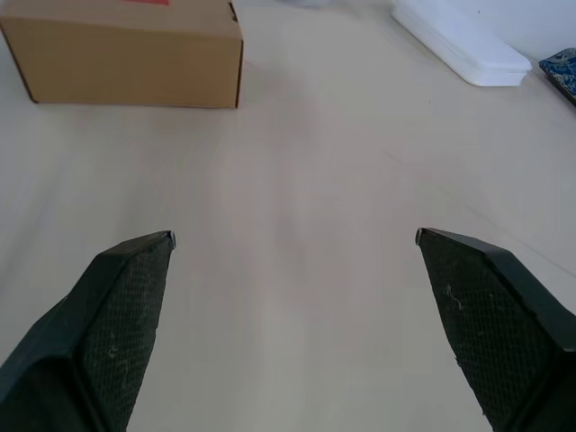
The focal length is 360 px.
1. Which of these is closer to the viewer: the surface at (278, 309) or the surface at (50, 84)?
the surface at (278, 309)
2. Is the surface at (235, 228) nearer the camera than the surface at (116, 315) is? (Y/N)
N
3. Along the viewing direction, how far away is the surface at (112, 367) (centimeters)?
6.4 cm
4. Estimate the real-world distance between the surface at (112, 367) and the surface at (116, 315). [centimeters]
0.9 cm
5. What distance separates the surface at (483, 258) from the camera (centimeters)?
7.3 cm
